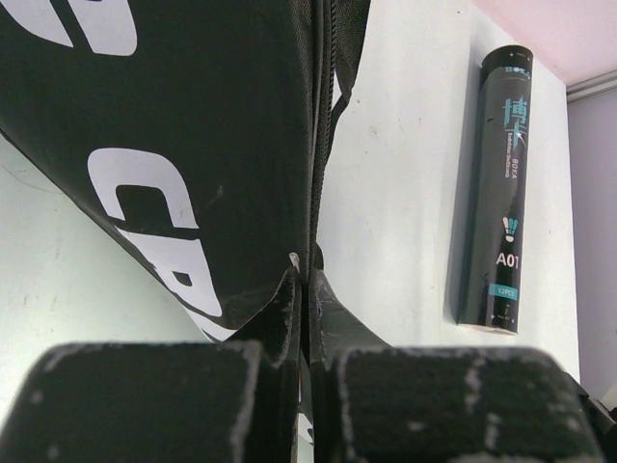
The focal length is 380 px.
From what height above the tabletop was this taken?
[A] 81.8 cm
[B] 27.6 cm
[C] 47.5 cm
B
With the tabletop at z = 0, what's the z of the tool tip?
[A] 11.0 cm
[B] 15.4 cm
B
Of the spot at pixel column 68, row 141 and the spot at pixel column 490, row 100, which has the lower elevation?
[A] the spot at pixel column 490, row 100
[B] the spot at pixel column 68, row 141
A
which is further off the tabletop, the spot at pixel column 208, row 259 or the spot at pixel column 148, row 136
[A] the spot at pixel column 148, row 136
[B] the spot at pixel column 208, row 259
A
